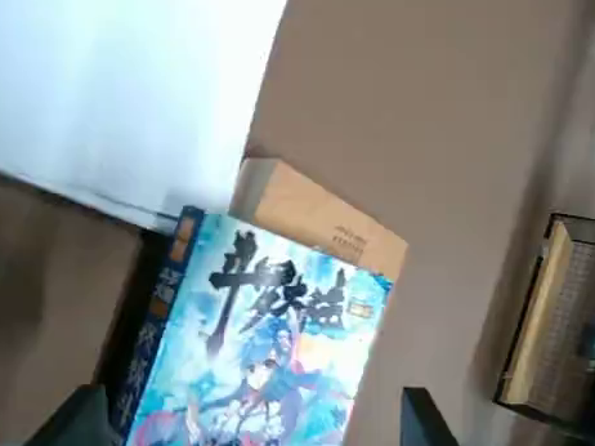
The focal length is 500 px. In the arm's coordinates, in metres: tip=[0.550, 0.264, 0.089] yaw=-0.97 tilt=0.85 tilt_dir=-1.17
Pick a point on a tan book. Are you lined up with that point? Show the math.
Tan book: pixel (276, 199)
Where the gripper would land if lowered straight down: (155, 337)
Error right in the image ≈ 0.083 m
Error up in the image ≈ 0.039 m
Image right, in the arm's axes = (cos(yaw), sin(yaw)) = (cos(-0.97), sin(-0.97)) = (0.565, -0.825)
Image up, in the arm's axes = (-sin(yaw), cos(yaw)) = (0.825, 0.565)
Move = error right × image right + error up × image up = 0.083 × (0.565, -0.825) + 0.039 × (0.825, 0.565) = (0.079, -0.046) m
Target = tip + move = (0.550, 0.264) + (0.079, -0.046) = (0.629, 0.218) m
Length of the move = √(0.079² + (-0.046)²) = 0.091 m
Lined up (within 0.02 m)? 0.091 ≥ 0.02, so no
